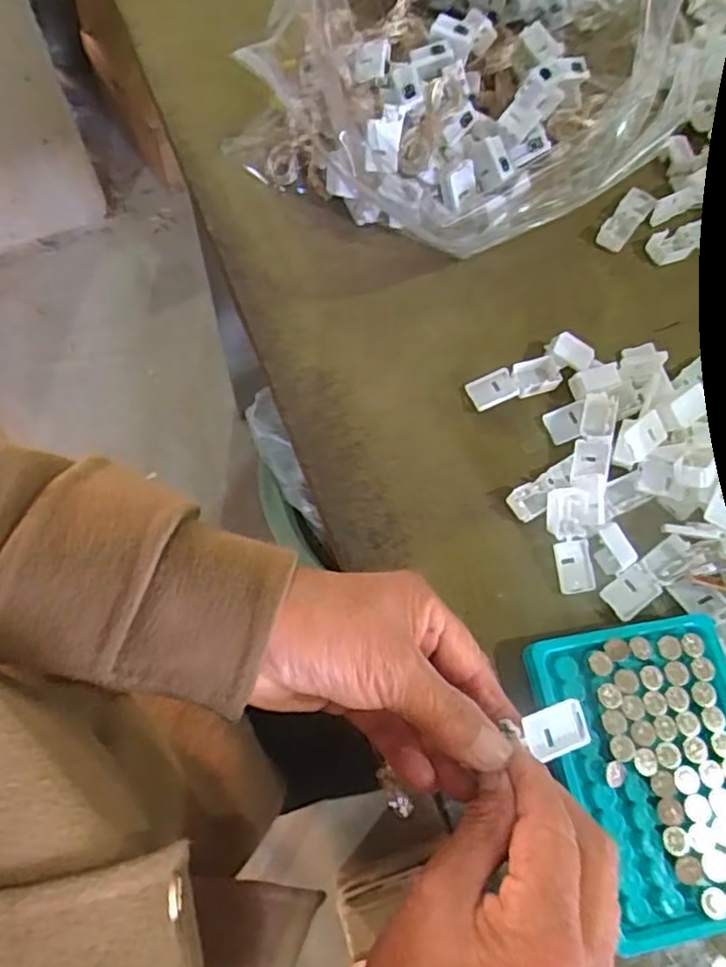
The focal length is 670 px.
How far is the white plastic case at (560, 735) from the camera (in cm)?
28.5
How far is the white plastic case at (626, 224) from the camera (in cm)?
44.2
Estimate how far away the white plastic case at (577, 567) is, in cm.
35.1
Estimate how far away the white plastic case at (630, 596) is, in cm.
34.8
